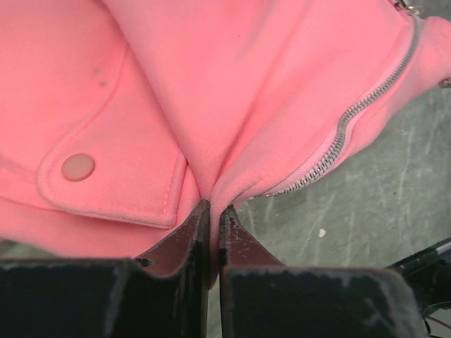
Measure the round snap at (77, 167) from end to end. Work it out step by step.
Real size ≈ 2.0 cm
Opposite edges: (61, 167), (94, 167)
Size in pixels = 94 - 61 = 33 px
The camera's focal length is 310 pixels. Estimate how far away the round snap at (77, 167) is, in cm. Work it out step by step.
Depth = focal length * real size / size in pixels = 310 * 2.0 / 33 = 18.8 cm
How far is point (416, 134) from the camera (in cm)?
46.0
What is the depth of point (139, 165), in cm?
19.0
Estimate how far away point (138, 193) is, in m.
0.189
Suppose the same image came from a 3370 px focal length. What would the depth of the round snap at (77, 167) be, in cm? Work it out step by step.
Depth = focal length * real size / size in pixels = 3370 * 2.0 / 33 = 204.2 cm
